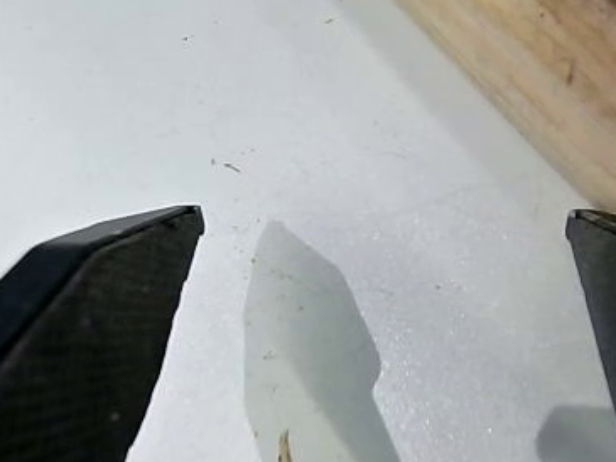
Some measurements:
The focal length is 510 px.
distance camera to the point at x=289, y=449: 0.109 meters
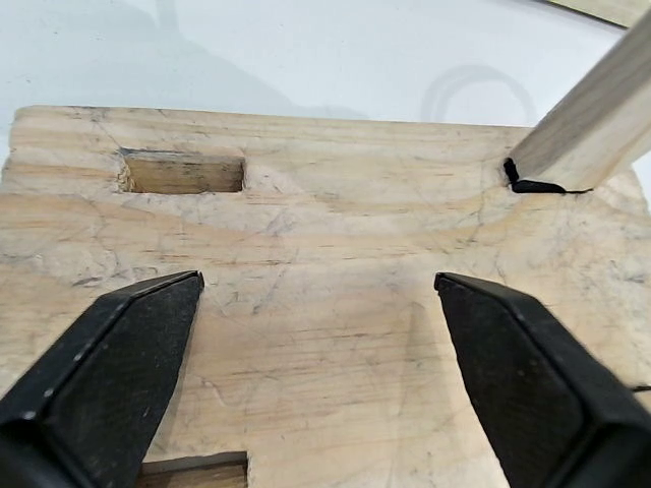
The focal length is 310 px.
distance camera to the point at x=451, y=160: 0.131 meters
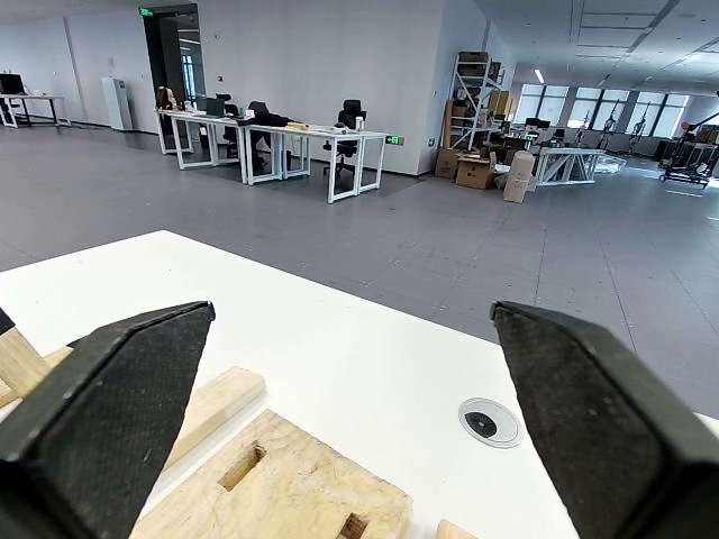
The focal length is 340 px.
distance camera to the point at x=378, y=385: 0.357 meters
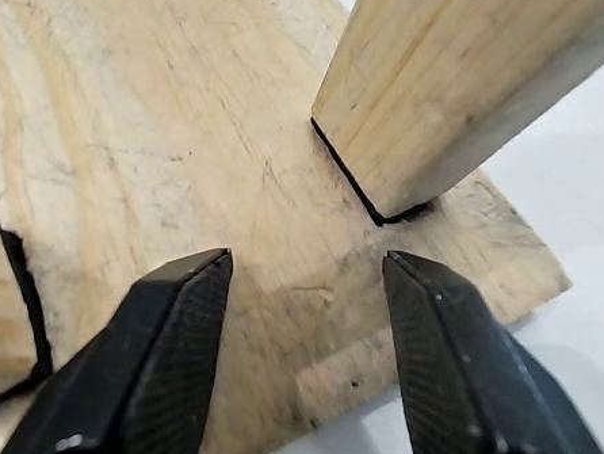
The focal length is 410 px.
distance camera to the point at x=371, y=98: 0.091 meters
